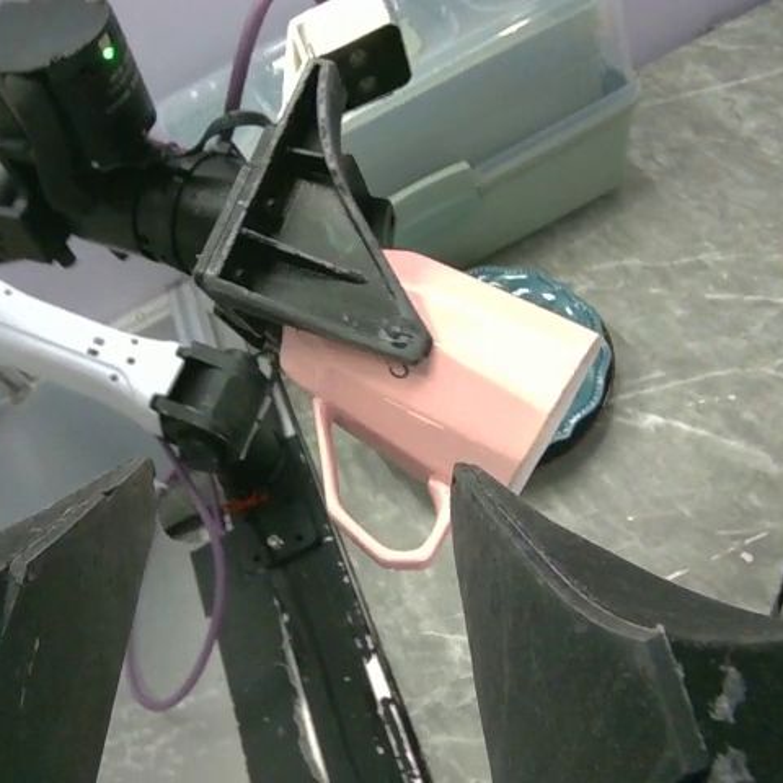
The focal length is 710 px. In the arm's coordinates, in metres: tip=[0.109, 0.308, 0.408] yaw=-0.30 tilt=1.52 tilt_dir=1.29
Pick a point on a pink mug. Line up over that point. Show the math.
Pink mug: at (473, 406)
Where the gripper would land: (532, 772)
Gap right in the picture ≈ 0.030 m (as if seen from straight overhead; perspective puts the point's pixel left of the landing spot)
Gap up in the picture ≈ 0.066 m
Picture right, in the arm's axes = (cos(yaw), sin(yaw)) = (cos(-0.30), sin(-0.30)) = (0.955, -0.296)
Picture up, in the arm's axes = (-sin(yaw), cos(yaw)) = (0.296, 0.955)
Move = gap right × picture right + gap up × picture up = 0.030 × (0.955, -0.296) + 0.066 × (0.296, 0.955) = (0.048, 0.054) m
Target = tip + move = (0.109, 0.308) + (0.048, 0.054) = (0.157, 0.362) m
Length of the move = √(0.048² + 0.054²) = 0.072 m
Lined up before the move (within 0.02 m)? 0.072 ≥ 0.02, so no
